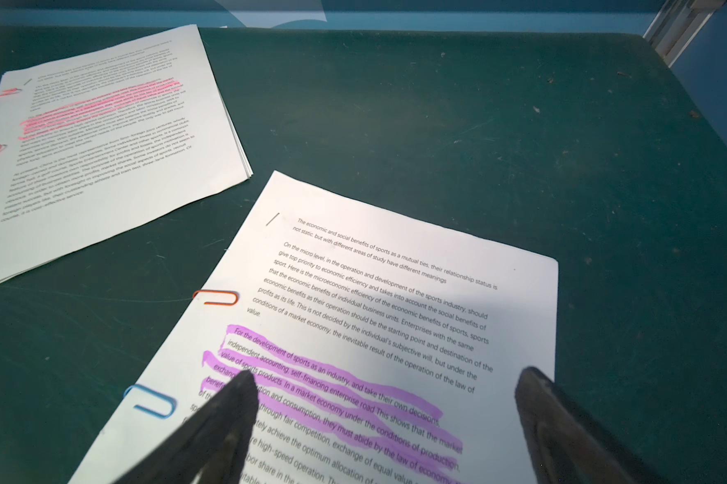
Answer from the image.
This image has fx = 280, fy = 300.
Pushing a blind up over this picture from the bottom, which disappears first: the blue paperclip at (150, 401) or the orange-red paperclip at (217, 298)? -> the blue paperclip
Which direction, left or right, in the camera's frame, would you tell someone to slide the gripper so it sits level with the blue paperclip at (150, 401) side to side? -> left
